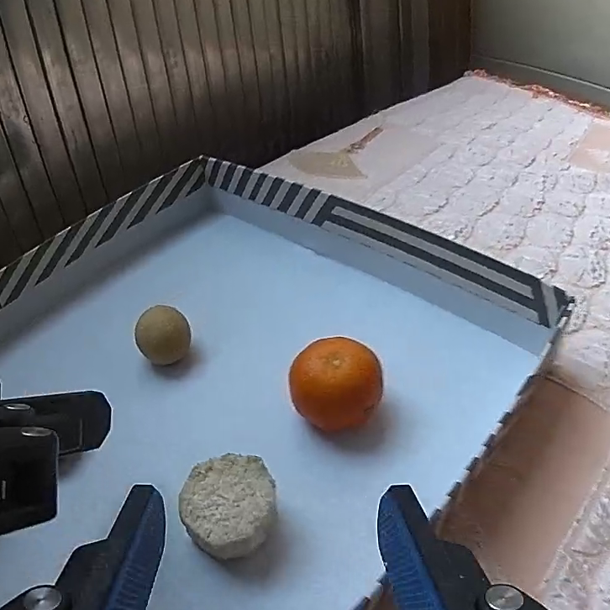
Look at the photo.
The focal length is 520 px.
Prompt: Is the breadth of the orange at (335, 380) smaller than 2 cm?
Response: No

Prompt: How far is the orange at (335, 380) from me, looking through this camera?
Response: About 6.8 in from the camera.

